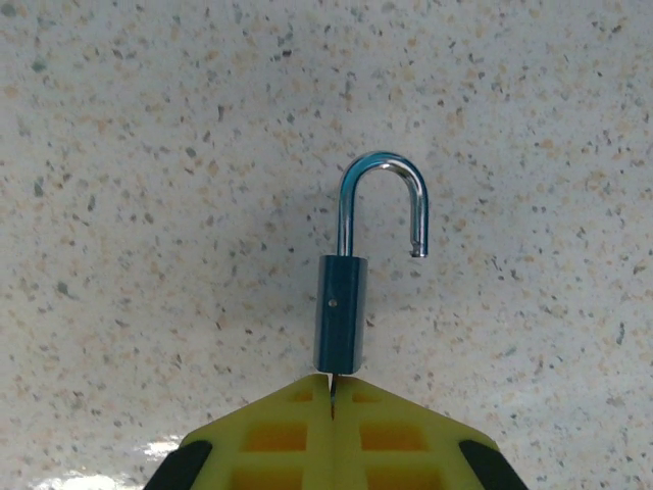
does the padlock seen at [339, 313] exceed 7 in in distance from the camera No.
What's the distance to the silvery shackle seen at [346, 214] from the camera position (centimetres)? Roughly 8 cm from the viewpoint.
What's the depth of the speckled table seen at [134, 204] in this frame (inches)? Looks like 5 in.
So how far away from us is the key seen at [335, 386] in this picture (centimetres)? Depth: 8 cm.
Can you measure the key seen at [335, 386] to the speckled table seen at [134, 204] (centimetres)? Close to 9 cm.
